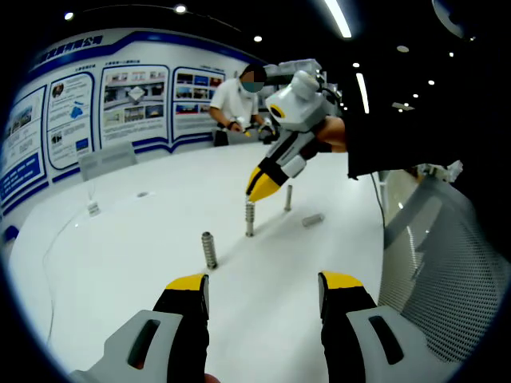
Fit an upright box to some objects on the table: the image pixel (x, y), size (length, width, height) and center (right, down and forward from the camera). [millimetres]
- silver metal spring: [207, 238]; [14, 10, 59]; [-60, 81, 208] mm

